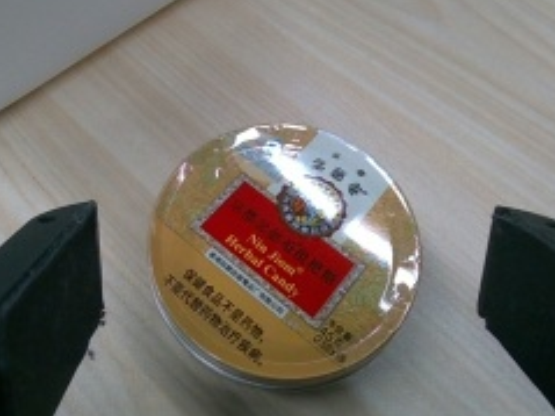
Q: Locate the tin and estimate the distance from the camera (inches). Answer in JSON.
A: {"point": [286, 252], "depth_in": 4.9}
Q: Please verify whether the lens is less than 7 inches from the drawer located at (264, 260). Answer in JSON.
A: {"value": null}
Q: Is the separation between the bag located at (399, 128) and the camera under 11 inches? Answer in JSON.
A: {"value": null}
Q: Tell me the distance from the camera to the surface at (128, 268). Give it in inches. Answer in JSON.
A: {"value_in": 5.7}
